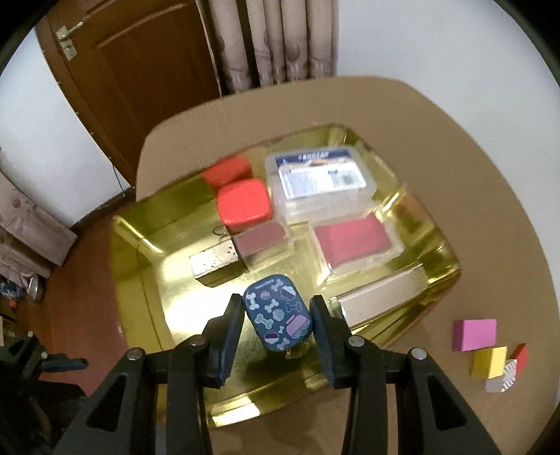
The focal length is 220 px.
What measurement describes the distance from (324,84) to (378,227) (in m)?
0.308

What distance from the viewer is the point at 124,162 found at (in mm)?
665

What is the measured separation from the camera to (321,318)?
0.099m

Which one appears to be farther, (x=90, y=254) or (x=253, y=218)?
(x=90, y=254)

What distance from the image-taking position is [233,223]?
17.6cm

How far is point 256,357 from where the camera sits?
14.8 centimetres

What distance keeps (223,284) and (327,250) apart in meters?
0.092

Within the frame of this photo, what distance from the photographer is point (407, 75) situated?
1.237 ft

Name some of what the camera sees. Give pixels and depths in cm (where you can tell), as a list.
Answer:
- silver block (217, 263): 16.2 cm
- red-walled tin (245, 203)
- small blue bone-patterned case (277, 313): 10.8 cm

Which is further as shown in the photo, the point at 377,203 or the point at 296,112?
the point at 296,112

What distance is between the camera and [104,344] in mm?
680

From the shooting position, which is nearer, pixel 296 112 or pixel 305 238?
pixel 305 238

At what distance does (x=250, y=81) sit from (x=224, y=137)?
596 millimetres

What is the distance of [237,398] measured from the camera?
0.438 ft

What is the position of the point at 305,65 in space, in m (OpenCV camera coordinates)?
(0.113, -0.667, 0.622)

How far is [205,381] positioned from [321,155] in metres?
0.200

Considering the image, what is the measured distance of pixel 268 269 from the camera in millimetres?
177

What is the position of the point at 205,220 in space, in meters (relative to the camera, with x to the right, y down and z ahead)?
(-0.069, -0.019, 0.203)
